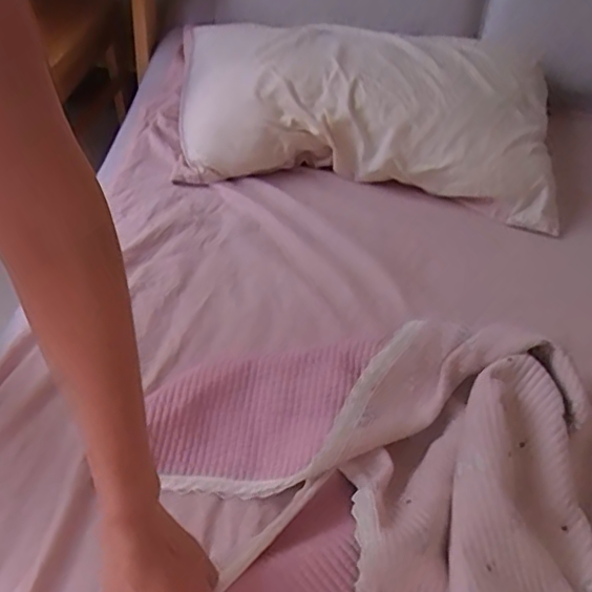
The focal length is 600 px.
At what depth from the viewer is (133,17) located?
1.183 metres

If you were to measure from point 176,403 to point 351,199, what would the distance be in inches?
18.78

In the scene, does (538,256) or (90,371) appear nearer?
(90,371)

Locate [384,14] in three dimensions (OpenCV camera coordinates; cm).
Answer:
(16.6, -52.6, 112.8)

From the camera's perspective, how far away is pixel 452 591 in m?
0.542

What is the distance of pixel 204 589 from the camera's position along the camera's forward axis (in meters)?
0.502

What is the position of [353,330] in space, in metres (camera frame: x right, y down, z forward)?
(0.079, 0.047, 0.831)

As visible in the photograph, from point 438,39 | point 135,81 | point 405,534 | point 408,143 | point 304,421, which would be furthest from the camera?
point 135,81

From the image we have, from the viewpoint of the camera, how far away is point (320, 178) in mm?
1022

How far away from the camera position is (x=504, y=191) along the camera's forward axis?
0.959m

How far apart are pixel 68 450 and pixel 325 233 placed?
0.489 metres

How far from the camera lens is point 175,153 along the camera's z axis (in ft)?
3.444

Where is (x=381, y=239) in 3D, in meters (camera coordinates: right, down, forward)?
(0.135, -0.089, 0.953)

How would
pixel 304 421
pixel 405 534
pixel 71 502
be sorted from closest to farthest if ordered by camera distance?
pixel 405 534, pixel 71 502, pixel 304 421

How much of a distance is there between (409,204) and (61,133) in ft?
2.416

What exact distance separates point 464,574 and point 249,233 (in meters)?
0.565

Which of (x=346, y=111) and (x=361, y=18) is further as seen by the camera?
(x=361, y=18)

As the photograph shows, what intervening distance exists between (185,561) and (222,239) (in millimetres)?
518

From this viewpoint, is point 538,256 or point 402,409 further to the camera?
point 538,256

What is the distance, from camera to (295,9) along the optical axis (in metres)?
1.162

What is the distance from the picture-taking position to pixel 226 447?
2.217 feet

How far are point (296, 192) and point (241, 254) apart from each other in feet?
0.547

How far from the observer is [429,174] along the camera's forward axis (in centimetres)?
98.4
